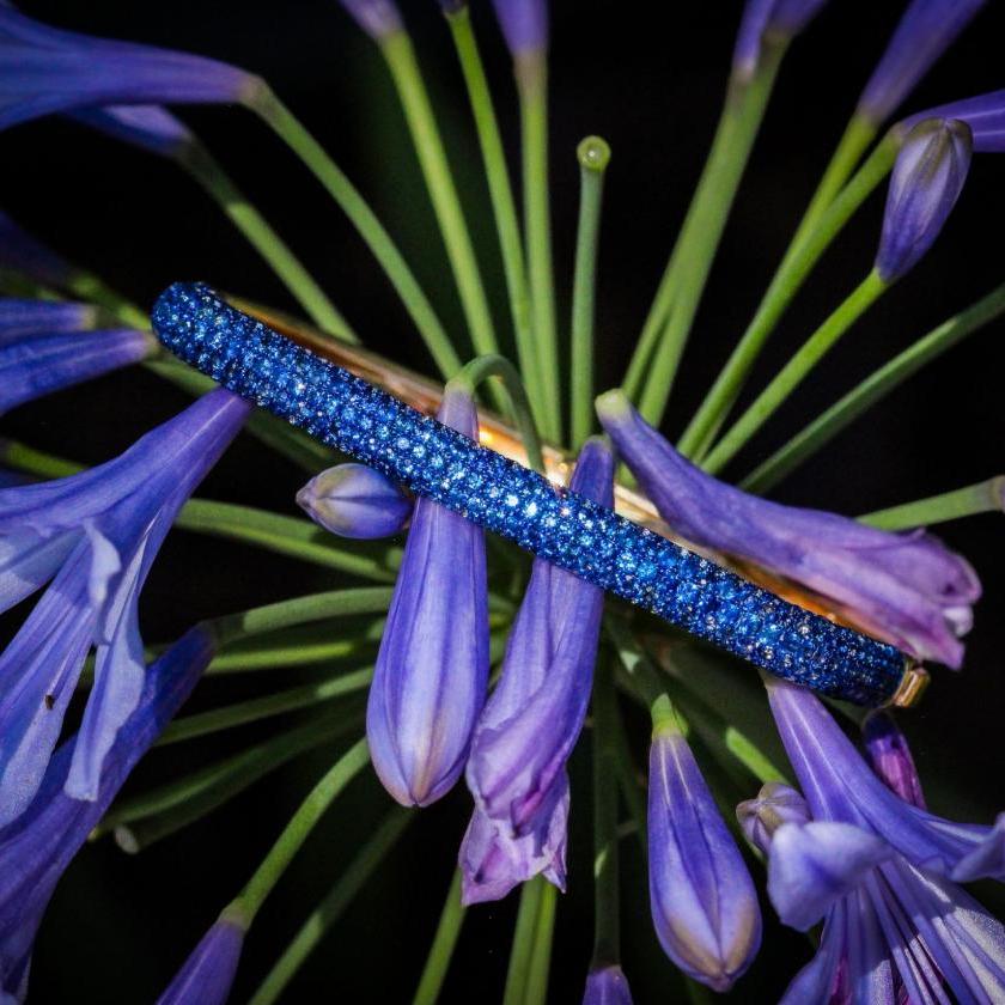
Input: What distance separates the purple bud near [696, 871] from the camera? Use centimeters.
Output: Roughly 14.6 cm.
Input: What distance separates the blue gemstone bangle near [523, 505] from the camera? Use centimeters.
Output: Roughly 15.6 cm.
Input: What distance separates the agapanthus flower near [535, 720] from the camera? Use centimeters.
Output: Roughly 14.4 cm.
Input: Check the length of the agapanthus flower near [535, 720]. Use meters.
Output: Roughly 0.034 m.
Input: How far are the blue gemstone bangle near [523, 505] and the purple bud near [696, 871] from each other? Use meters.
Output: Roughly 0.031 m.
